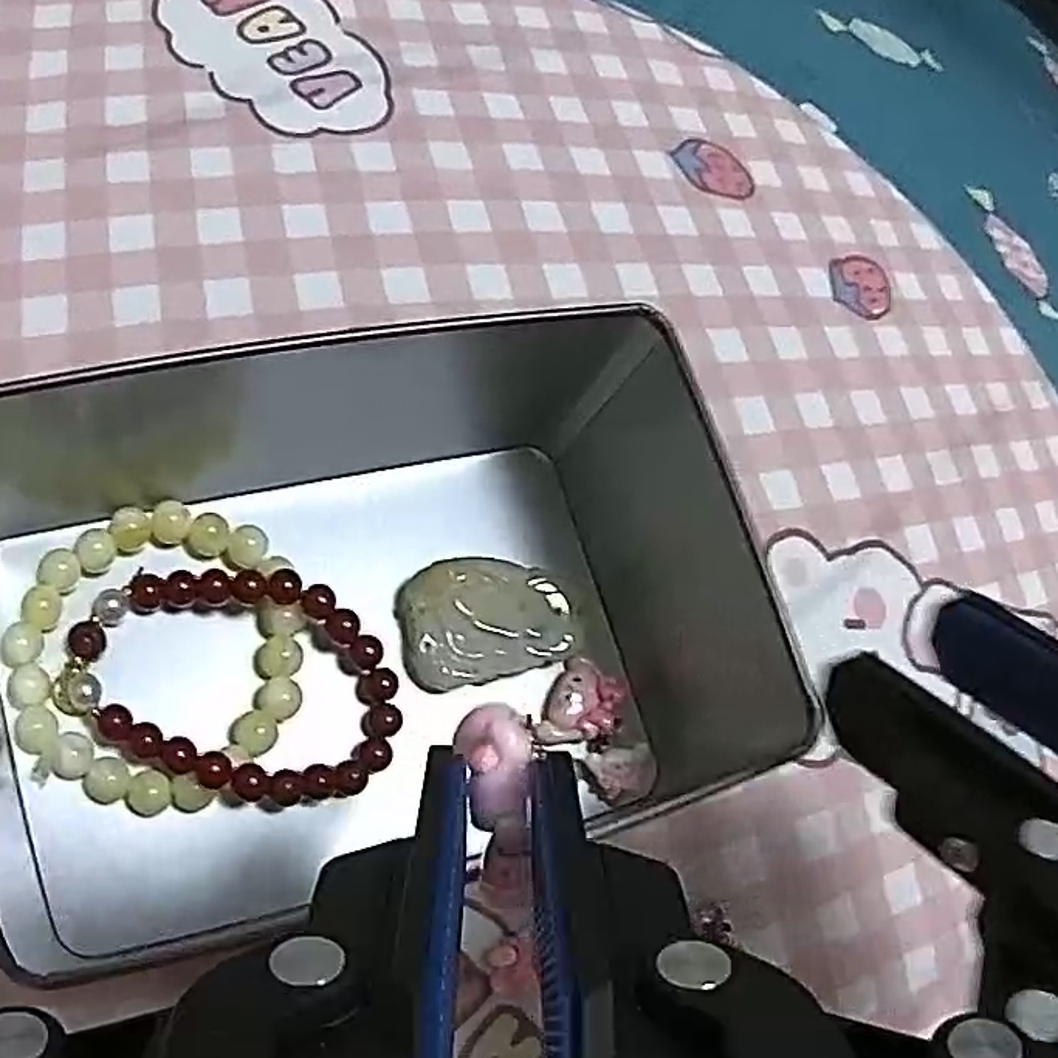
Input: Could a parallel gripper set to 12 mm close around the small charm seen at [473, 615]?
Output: no
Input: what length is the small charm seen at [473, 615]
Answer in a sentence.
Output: In the real world, the longest dimension of the small charm seen at [473, 615] is about 40 mm.
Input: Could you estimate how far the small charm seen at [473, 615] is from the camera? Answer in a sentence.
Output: The camera is separated from the small charm seen at [473, 615] by 214 mm.
